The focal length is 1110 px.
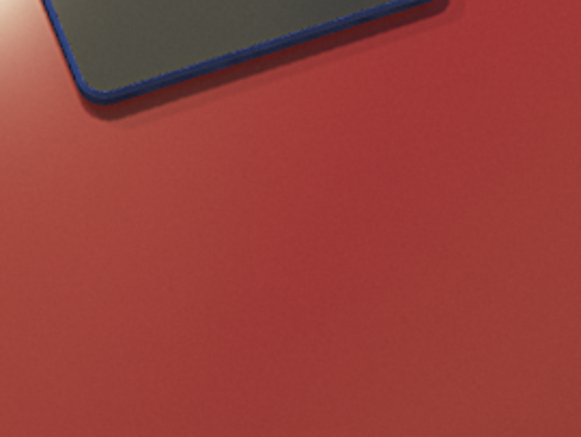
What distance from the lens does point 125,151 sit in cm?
37.0

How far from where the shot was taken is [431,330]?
36.8cm

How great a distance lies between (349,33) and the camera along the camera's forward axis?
15.78 inches

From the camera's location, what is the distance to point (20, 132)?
0.37 m

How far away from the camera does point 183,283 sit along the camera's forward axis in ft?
1.18
